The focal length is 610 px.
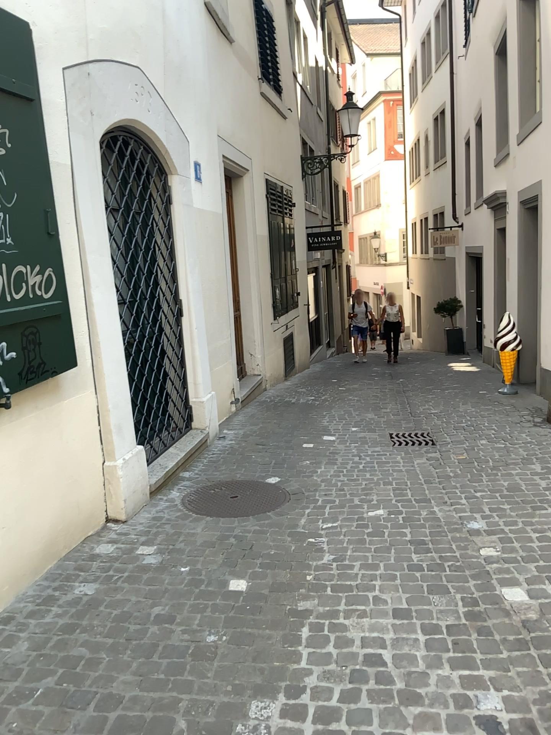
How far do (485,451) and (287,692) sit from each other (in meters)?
2.99

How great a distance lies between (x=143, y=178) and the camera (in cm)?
451

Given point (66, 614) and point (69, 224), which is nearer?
point (66, 614)

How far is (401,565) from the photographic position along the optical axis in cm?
296

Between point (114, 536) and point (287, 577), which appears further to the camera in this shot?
point (114, 536)

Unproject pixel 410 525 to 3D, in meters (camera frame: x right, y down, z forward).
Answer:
(0.75, 0.90, 3.44)

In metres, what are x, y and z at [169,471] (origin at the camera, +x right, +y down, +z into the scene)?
(-0.80, 0.78, 4.55)

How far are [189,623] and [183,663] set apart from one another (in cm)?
27

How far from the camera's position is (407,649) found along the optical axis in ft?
7.59

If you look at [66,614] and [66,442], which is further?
[66,442]

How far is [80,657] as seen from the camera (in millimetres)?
2346

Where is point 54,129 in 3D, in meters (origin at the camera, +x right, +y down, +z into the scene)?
(-1.14, -1.21, 3.14)

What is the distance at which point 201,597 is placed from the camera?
9.06ft

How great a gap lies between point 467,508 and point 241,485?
1.52 meters

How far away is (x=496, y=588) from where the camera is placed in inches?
106

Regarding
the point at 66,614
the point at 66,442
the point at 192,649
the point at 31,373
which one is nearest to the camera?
the point at 192,649

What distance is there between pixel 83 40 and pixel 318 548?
307cm

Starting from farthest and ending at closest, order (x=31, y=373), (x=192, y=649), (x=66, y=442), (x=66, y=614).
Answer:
1. (x=66, y=442)
2. (x=31, y=373)
3. (x=66, y=614)
4. (x=192, y=649)

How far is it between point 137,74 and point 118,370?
200 centimetres

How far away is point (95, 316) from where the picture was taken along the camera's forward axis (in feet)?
11.6

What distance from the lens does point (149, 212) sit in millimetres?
4652

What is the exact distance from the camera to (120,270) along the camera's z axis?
404cm

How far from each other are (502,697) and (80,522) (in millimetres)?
2271
